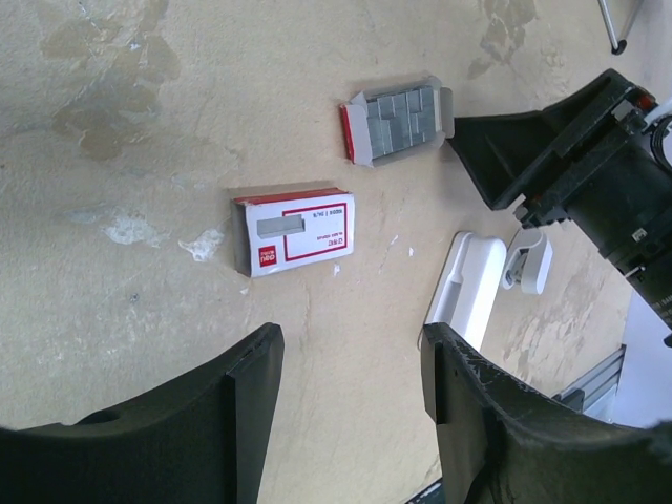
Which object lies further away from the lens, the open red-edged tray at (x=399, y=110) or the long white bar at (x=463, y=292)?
The long white bar
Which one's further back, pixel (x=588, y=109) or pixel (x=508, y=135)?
Pixel (x=508, y=135)
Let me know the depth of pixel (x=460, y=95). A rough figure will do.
About 33 centimeters
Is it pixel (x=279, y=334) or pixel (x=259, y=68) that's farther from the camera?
Pixel (x=259, y=68)
